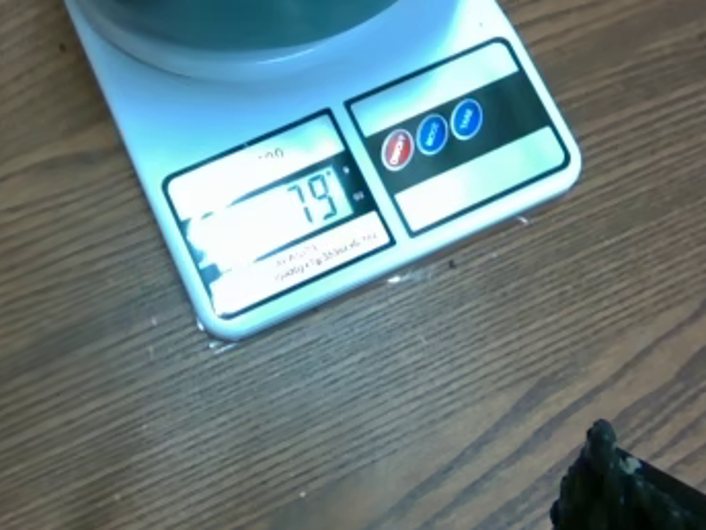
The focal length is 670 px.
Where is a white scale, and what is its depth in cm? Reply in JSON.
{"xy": [331, 155], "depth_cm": 24.1}
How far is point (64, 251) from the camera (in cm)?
25.3
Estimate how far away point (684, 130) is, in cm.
26.3
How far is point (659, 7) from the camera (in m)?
0.279
